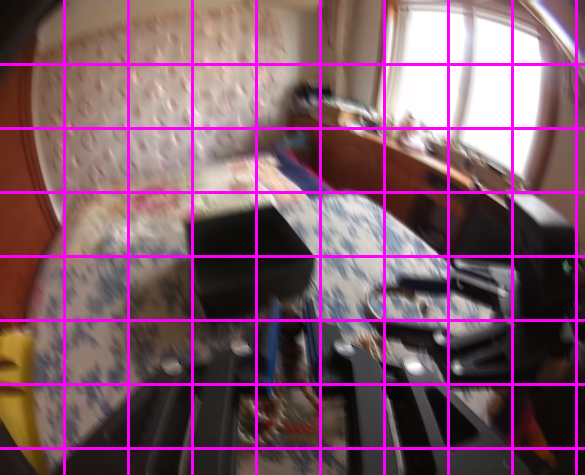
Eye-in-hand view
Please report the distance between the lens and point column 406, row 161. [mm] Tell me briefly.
Close to 1175 millimeters.
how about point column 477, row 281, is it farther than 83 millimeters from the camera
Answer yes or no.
yes
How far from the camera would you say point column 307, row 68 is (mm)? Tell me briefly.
It's about 1750 millimeters away.
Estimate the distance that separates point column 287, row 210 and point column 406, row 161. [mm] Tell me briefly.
1134 millimeters
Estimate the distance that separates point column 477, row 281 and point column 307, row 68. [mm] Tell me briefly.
~2455 millimeters
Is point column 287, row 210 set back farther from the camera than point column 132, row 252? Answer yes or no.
yes
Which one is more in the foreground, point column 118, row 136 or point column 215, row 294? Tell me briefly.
I'd say point column 215, row 294.
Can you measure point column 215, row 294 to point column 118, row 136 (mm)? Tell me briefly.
Roughly 2012 millimeters in a straight line.
